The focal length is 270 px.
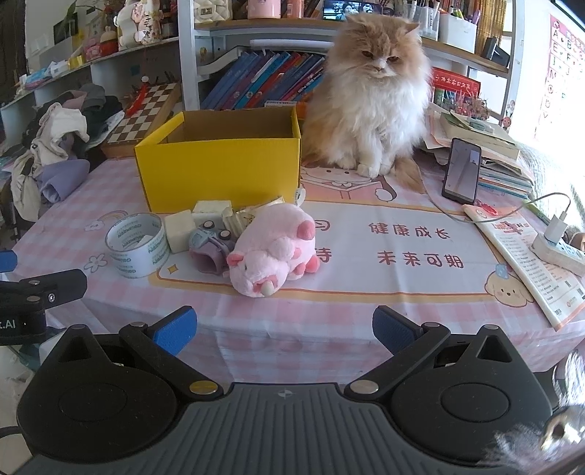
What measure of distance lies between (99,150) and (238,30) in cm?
52.1

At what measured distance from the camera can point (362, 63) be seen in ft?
1.14

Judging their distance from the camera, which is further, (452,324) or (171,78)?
(171,78)

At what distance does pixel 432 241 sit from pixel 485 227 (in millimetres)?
130

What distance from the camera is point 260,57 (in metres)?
0.64

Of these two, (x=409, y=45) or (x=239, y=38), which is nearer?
(x=409, y=45)

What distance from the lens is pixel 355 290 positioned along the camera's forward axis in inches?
11.59

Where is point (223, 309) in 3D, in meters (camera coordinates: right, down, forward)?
(-0.061, 0.068, 0.273)

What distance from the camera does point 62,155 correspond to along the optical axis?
1.620 feet

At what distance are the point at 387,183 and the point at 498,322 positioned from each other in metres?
0.33

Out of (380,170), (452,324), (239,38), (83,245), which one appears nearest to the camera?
(452,324)

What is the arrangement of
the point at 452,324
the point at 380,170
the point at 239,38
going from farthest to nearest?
the point at 239,38, the point at 380,170, the point at 452,324

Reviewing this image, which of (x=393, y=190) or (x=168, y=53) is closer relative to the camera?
(x=393, y=190)

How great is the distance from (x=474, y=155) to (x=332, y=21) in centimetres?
47.1

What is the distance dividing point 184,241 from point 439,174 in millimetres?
548

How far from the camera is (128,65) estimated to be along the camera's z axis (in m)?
0.80

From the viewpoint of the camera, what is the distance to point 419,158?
577mm

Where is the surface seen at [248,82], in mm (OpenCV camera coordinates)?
(-100, -469, 690)

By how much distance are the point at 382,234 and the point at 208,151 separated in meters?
0.27

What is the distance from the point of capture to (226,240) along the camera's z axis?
30.2cm

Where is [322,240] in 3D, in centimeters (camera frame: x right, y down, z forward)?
(5.3, -0.3, 35.9)

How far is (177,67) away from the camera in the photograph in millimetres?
819

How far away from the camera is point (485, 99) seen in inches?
23.34
